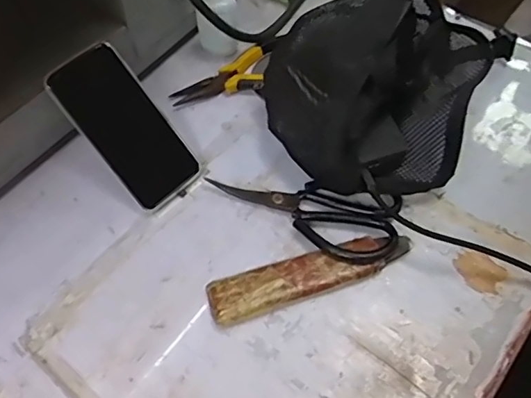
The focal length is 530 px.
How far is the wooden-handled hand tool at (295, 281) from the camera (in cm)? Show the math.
Opposite edges: (209, 307), (410, 247)
Actual size parallel to the image plane ≈ 18.9 cm
Size in the image = √((410 − 209)² + (307 − 247)²) = 210 px
Depth = focal length × actual size ÷ size in the image = 530 × 18.9 ÷ 210 = 47.7 cm
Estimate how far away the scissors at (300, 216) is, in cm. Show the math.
Opposite edges: (207, 177), (404, 254)
Actual size parallel to the image plane ≈ 20.5 cm
Size in the image = √((404 − 207)² + (254 − 177)²) = 212 px
Depth = focal length × actual size ÷ size in the image = 530 × 20.5 ÷ 212 = 51.2 cm
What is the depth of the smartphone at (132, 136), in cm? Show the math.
Opposite edges: (70, 60), (176, 196)
Actual size parallel to the image plane ≈ 17.2 cm
Size in the image = √((176 − 70)² + (196 − 60)²) = 172 px
Depth = focal length × actual size ÷ size in the image = 530 × 17.2 ÷ 172 = 53.0 cm
